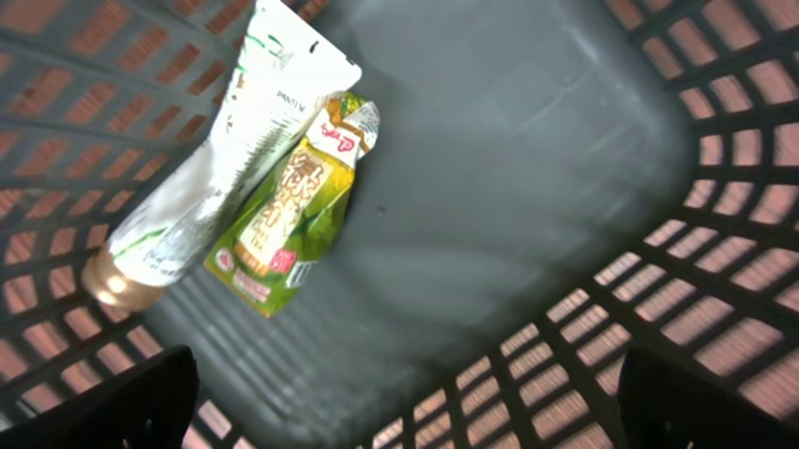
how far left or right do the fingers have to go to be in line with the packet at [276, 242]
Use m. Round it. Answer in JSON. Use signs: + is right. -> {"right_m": -0.07}
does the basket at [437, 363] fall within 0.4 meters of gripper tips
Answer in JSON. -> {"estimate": true}
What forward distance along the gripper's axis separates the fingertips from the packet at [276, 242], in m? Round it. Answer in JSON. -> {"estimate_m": 0.13}
